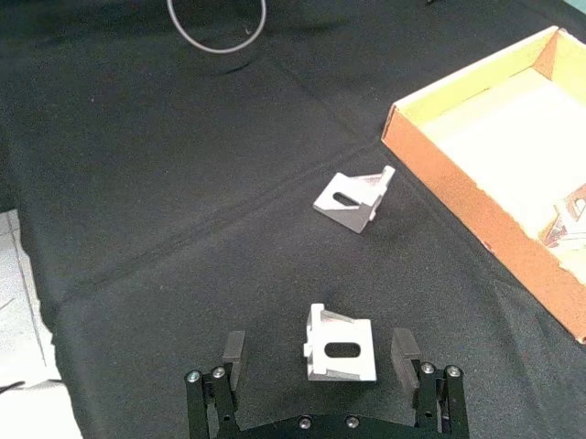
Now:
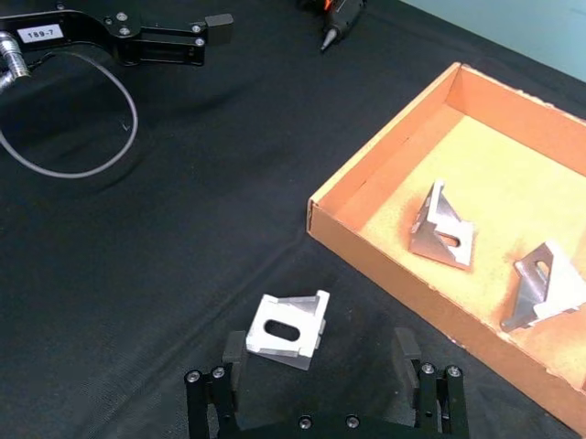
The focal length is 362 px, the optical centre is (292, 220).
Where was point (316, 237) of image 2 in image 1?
[388, 145]
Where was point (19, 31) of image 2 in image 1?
out of view
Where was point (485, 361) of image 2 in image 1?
[508, 264]
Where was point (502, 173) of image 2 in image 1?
[569, 135]
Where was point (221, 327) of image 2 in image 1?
[299, 189]
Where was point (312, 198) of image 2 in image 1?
[395, 104]
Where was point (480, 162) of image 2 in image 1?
[551, 122]
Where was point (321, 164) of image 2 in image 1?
[405, 93]
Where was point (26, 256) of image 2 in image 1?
[160, 107]
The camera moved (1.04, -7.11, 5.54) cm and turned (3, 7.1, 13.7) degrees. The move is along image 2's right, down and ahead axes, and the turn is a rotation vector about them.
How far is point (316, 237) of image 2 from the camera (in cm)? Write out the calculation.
Match in image 1: (388, 145)
Lens distortion: small
With the camera's turn undone = (388, 145) rotated by (-3, -7.1, -13.7) degrees = (324, 151)
Parallax in y = 151 - 237 = -86 px
Pixels from centre = 151 - 220 = -69 px
Depth = (focal length * move down - pixels from centre * move ahead) / parallax = (362 * (-7.11) - (-69) * 5.54) / (-86) = (-2573.82 - (-382.26)) / (-86) = -2191.56 / (-86) = 25.5 cm
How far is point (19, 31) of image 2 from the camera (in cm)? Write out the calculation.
Match in image 1: out of view, so can't triangulate
Depth by eye ≈ 19.9 cm
